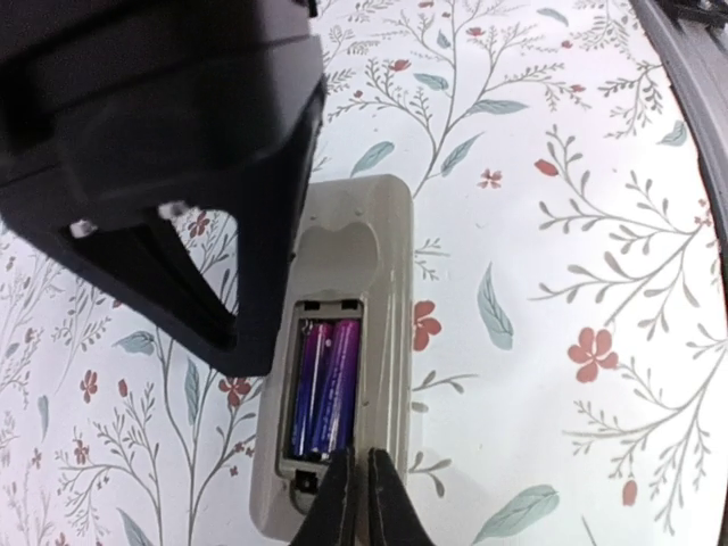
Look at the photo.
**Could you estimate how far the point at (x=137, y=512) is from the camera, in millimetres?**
126 millimetres

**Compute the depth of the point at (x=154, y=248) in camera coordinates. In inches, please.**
3.5 inches

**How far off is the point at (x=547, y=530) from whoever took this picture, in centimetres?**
9.1 centimetres

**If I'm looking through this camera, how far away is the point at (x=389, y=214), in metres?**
0.134 metres

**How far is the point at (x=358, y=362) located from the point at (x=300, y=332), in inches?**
0.9 inches

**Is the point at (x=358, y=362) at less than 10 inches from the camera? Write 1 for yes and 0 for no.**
1

